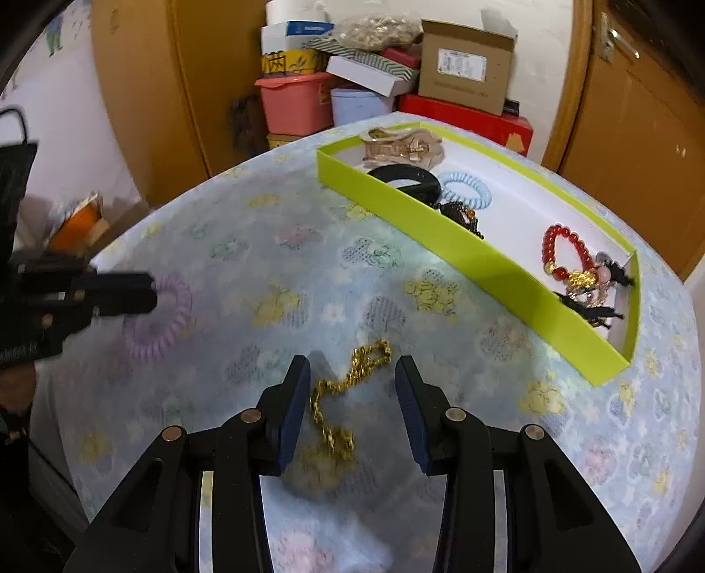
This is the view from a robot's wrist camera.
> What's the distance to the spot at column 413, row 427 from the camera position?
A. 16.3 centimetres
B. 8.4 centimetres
B
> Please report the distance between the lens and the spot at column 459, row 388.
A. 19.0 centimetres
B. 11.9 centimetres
B
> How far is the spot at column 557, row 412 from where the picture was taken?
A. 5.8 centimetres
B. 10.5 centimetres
B
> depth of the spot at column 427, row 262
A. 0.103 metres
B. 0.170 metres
B
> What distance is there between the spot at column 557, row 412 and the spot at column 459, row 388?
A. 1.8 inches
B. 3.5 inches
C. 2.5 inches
C
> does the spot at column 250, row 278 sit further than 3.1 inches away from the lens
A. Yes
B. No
A
